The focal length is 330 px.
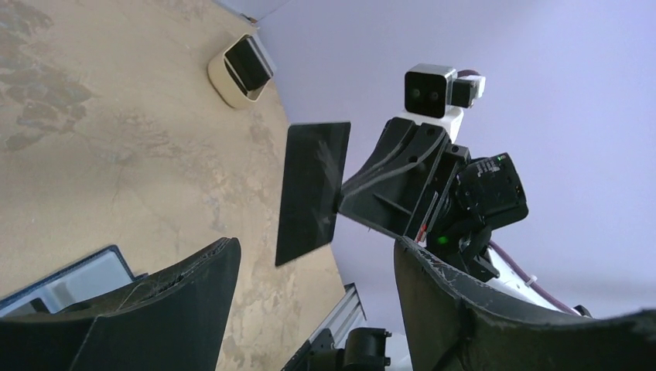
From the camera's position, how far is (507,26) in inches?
25.72

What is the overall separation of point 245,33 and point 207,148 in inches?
15.20

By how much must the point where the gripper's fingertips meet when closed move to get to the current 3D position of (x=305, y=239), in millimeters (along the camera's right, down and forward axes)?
(-9, 6, 54)

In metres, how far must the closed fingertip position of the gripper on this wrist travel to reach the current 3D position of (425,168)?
0.154

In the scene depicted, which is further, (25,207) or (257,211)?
(257,211)

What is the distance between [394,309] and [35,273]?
70.6 centimetres

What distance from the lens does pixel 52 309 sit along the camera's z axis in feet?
0.903

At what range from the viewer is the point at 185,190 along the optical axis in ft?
1.510

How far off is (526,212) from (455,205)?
69 millimetres

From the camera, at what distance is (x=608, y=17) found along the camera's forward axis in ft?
1.953

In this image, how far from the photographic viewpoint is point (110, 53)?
420 millimetres

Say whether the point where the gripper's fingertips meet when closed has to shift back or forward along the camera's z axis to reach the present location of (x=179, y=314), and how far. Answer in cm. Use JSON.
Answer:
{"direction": "back", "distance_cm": 6.0}

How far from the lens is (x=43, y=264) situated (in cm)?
28.8

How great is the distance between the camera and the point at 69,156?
1.102 feet

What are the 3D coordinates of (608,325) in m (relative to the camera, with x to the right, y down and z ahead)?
(0.033, 0.016, 0.039)

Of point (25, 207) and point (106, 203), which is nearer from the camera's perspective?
point (25, 207)

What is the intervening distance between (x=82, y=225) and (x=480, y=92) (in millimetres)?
403

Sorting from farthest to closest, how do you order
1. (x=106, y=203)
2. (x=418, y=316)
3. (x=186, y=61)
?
(x=186, y=61) → (x=106, y=203) → (x=418, y=316)

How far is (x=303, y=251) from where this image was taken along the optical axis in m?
0.204

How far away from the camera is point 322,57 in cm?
81.5

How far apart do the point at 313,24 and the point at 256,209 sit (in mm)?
506

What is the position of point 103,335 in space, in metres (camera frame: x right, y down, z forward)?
(-0.041, 0.026, 0.059)

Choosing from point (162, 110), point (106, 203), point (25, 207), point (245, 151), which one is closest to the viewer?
point (25, 207)

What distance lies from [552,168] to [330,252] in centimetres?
51.2

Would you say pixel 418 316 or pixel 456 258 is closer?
pixel 418 316

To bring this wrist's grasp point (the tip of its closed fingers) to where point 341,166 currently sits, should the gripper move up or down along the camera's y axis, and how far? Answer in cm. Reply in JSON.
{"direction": "up", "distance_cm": 3.9}

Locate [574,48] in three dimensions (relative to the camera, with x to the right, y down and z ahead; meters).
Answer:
(0.454, -0.264, 0.618)
